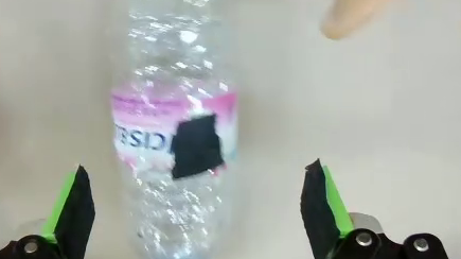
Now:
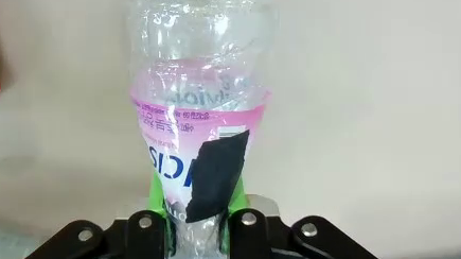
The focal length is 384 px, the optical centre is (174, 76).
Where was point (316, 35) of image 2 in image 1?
[292, 99]
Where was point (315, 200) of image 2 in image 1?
[306, 258]
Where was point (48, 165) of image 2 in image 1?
hidden
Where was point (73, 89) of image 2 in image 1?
[46, 177]
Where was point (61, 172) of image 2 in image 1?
hidden
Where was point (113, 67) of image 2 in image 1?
[85, 153]
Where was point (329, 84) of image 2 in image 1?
[309, 146]
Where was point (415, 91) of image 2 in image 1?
[399, 139]
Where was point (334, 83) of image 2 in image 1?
[314, 144]
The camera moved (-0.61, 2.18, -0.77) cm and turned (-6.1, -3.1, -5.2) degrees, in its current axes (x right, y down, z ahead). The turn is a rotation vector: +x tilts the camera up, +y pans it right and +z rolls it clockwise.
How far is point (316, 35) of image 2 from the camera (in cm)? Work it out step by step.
Same point in image 1: (292, 99)
Lens distortion: too large to triangulate
Depth by eye ~ 21.6 cm
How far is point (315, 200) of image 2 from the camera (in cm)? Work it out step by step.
Same point in image 1: (306, 258)
Lens distortion: too large to triangulate
Depth by eye ~ 25.0 cm
